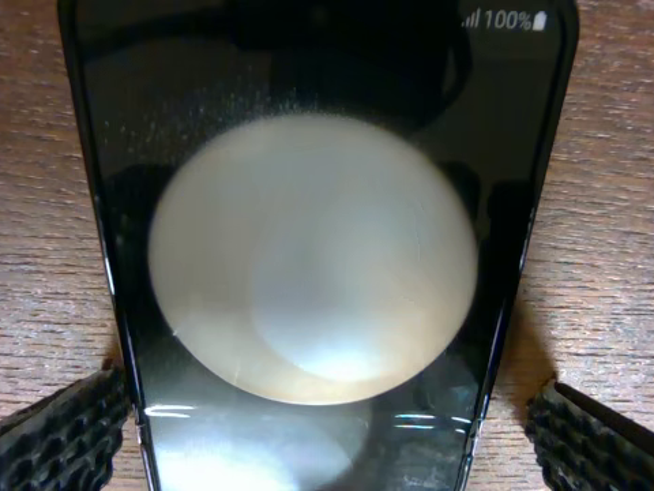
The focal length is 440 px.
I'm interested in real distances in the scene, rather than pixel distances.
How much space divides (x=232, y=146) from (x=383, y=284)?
34 mm

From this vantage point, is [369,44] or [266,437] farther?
[266,437]

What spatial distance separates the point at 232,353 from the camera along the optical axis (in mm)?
84

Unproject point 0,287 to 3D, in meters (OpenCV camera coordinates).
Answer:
(-0.065, 0.008, 0.089)

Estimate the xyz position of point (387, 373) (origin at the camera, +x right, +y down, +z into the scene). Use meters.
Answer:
(0.012, 0.024, 0.085)

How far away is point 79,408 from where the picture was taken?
79 millimetres

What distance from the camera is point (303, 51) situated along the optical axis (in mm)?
65

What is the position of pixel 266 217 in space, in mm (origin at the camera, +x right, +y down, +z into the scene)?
(-10, -5, 73)

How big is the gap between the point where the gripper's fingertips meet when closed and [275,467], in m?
0.02

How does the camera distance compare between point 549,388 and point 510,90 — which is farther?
point 549,388

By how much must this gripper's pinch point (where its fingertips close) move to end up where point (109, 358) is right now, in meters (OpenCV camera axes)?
(-0.048, -0.010, 0.000)

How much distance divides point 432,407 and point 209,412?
47 mm

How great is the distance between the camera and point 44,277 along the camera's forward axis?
0.09 m

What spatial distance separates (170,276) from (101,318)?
2.4 cm

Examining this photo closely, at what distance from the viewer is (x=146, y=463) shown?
101mm

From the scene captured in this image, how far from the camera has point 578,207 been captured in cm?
7.9

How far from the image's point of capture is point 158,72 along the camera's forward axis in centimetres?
6.7

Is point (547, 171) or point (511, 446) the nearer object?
point (547, 171)

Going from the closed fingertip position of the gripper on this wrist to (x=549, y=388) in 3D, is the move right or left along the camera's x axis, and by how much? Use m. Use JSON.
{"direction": "right", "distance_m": 0.046}

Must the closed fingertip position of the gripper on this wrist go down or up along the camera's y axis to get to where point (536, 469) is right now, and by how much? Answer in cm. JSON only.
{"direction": "down", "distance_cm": 2.0}

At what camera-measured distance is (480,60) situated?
6.6 cm

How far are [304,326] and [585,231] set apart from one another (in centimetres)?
5.5

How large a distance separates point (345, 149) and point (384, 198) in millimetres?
10

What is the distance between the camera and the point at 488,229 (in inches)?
3.02
